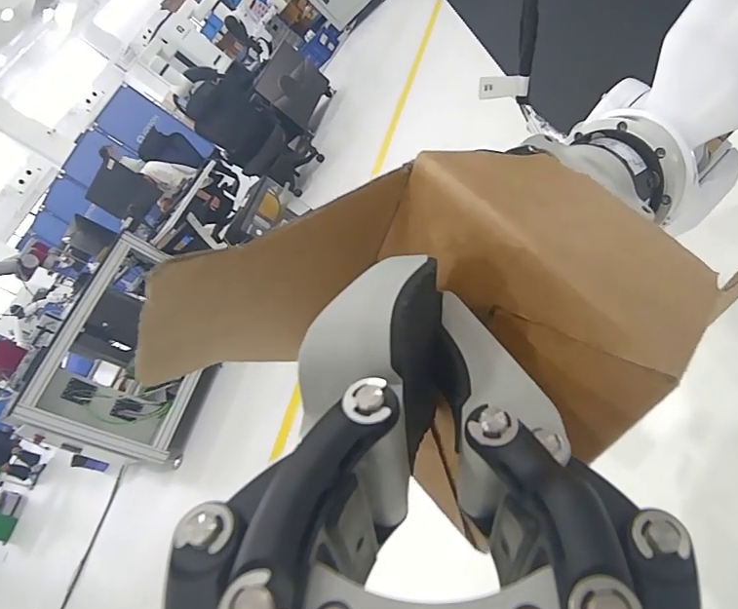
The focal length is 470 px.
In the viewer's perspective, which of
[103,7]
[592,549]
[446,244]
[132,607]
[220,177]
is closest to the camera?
[592,549]

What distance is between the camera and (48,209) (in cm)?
558.2

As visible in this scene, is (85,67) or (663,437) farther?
(85,67)

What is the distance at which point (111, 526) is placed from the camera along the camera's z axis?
10.835 ft

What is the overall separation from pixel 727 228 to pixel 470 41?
293.7 centimetres

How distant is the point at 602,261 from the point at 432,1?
457.5cm

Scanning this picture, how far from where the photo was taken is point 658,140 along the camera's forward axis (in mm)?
244

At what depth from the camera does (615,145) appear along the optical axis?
0.238 metres

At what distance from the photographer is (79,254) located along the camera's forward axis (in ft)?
11.795

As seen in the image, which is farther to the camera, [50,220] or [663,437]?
[50,220]

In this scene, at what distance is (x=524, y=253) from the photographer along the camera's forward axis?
0.410ft

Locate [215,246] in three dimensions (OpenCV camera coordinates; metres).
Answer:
(-1.015, -0.391, 3.244)

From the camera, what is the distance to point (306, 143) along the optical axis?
13.460ft

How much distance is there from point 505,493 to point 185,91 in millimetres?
4707

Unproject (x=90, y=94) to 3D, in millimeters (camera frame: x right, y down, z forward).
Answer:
(-3567, -2693, 6237)

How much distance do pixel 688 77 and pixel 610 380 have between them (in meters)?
0.230

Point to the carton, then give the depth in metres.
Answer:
(547, 266), 0.121 metres

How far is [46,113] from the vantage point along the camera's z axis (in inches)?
248.16
